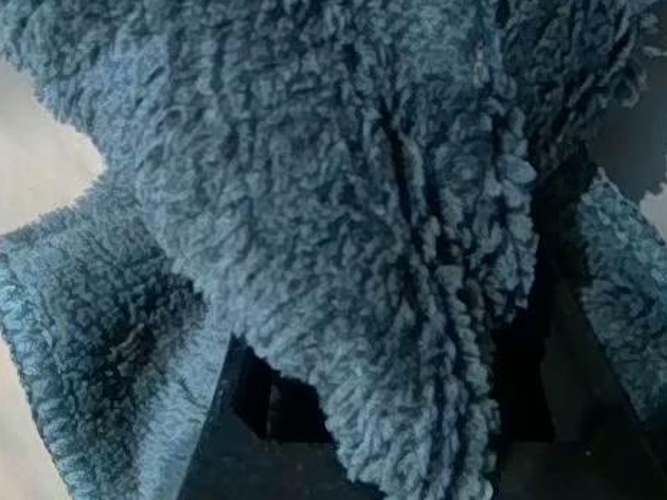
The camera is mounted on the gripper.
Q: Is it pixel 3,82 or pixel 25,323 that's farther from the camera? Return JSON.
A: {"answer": "pixel 3,82"}
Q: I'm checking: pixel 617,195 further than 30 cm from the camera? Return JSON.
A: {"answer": false}
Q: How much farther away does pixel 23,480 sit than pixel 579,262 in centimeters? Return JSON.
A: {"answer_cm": 3.5}
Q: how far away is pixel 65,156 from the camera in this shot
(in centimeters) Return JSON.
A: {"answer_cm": 15.4}
